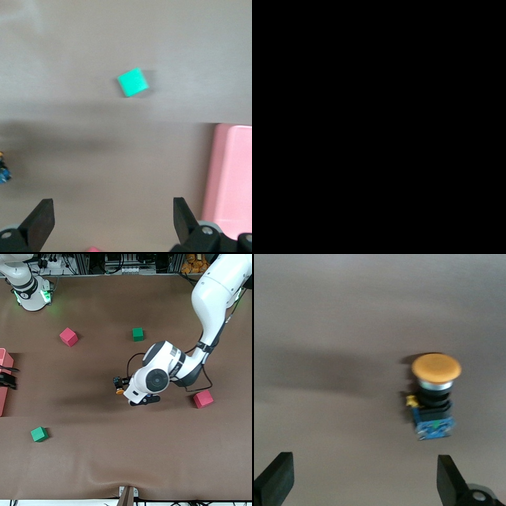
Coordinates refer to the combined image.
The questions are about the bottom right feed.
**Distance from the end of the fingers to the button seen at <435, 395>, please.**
That's about 8.5 centimeters.

